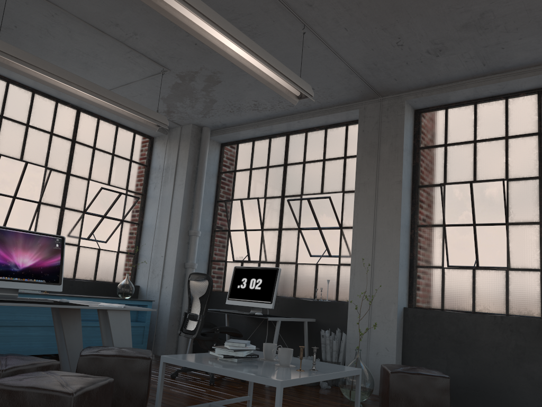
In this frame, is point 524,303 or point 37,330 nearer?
point 524,303

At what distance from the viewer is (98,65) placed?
523 centimetres

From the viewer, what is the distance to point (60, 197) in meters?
6.03

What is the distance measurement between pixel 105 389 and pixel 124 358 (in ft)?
2.42

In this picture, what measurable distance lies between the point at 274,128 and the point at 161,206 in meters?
2.00

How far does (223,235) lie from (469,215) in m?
3.45

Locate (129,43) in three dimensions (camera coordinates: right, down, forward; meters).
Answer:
(-1.42, -1.73, 4.70)

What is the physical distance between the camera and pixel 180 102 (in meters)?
6.06

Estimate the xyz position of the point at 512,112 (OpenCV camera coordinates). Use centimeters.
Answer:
(249, -107, 484)

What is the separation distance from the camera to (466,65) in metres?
4.58

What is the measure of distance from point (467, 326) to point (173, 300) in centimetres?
372

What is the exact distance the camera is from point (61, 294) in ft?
17.2

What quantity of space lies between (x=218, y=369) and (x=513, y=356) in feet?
9.69

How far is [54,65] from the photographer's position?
4.05 m

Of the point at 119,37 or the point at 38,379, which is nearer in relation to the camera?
the point at 38,379

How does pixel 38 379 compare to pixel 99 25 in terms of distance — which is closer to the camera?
pixel 38 379

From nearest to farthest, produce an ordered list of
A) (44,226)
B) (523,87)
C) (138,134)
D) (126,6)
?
(126,6), (523,87), (44,226), (138,134)

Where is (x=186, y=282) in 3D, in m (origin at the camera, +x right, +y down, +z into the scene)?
(-1.17, 0.91, 6.49)

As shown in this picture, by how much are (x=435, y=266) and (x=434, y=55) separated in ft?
6.99

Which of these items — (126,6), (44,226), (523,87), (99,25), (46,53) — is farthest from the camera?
(44,226)

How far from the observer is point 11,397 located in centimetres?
211

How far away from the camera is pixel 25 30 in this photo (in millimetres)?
4618

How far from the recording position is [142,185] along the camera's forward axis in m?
7.09
